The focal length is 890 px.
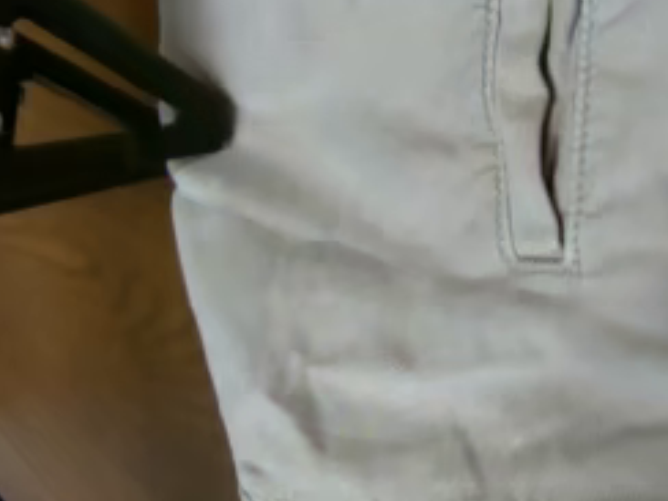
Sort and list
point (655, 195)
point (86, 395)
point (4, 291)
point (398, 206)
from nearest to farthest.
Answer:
point (655, 195)
point (398, 206)
point (86, 395)
point (4, 291)

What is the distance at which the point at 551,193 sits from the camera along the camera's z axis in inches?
7.76

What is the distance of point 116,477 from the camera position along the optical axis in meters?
0.504

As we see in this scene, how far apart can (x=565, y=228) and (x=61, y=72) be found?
0.472 feet

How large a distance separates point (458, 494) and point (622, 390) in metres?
0.060

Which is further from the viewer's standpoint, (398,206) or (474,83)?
(398,206)

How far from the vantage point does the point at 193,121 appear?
0.251 metres

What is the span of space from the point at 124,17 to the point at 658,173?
259 millimetres

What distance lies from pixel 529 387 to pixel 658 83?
0.081 metres

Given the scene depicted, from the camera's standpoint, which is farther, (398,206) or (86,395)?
(86,395)

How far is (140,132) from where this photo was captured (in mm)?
246

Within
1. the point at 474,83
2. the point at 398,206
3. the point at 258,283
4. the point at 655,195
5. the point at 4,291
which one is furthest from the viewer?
the point at 4,291

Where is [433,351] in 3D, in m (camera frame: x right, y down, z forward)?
(0.027, 0.027, 0.233)

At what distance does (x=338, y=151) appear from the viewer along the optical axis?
242 millimetres

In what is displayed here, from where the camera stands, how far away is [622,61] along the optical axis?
0.178 m

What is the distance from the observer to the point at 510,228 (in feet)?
0.681

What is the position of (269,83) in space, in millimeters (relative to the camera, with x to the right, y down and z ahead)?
(-17, -47, 256)

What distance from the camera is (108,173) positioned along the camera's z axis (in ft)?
0.794

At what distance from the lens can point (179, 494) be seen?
43.7cm

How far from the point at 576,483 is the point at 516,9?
4.44 inches

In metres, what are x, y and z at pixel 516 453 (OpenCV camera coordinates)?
(0.047, 0.052, 0.222)

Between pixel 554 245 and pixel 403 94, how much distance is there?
0.055 meters

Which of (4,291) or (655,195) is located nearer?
(655,195)
